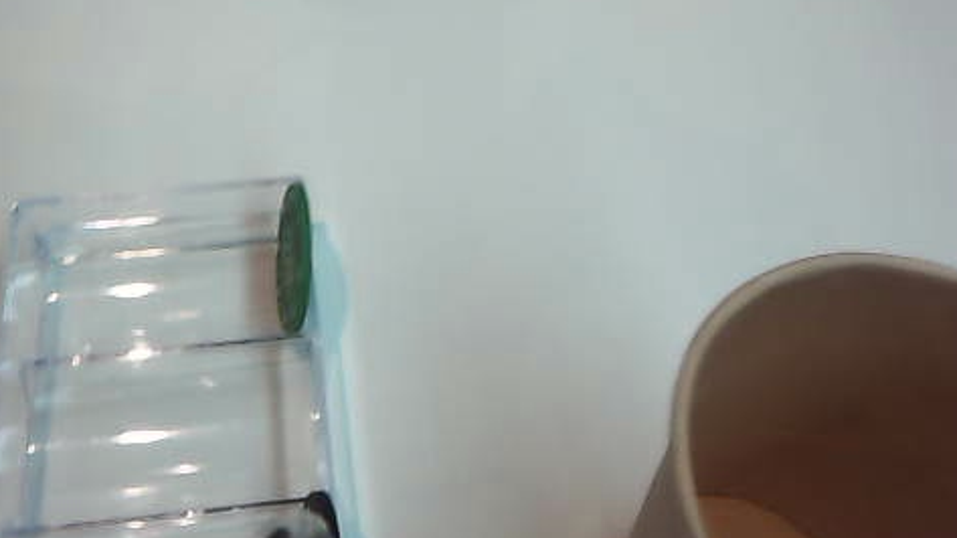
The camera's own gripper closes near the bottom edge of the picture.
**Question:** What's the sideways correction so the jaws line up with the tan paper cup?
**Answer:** right by 10.5 cm

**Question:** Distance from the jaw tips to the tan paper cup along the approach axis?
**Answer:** about 7.4 cm

